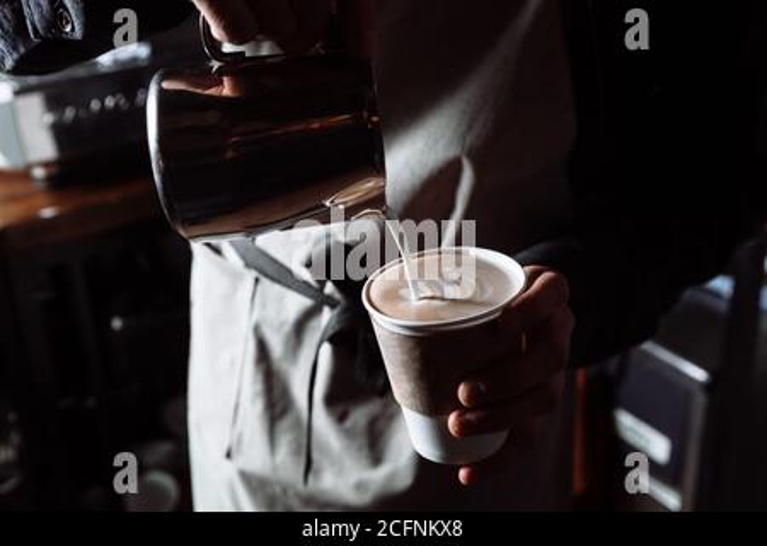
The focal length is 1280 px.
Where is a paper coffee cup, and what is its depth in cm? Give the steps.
Location: (440, 362)
Endpoints: (430, 459), (454, 248)
Size in pixels = sqrt((454 - 430)^2 + (459 - 248)^2) = 212 px
Real size ≈ 10.7 cm
Distance = focal length * real size / size in pixels = 1280 * 10.7 / 212 = 64.6 cm
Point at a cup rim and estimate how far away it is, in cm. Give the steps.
Location: (447, 323)
Endpoints: (370, 314), (525, 275)
Size in pixels = sqrt((525 - 370)^2 + (314 - 275)^2) = 160 px
Real size ≈ 8.2 cm
Distance = focal length * real size / size in pixels = 1280 * 8.2 / 160 = 65.6 cm
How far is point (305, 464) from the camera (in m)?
0.862
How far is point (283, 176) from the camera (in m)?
0.624
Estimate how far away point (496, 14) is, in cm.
76.2
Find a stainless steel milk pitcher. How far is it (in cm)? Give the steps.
Location: (265, 142)
Endpoints: (150, 152), (379, 128)
Size in pixels = sqrt((379 - 150)^2 + (152 - 128)^2) = 230 px
Real size ≈ 11.2 cm
Distance = focal length * real size / size in pixels = 1280 * 11.2 / 230 = 62.3 cm
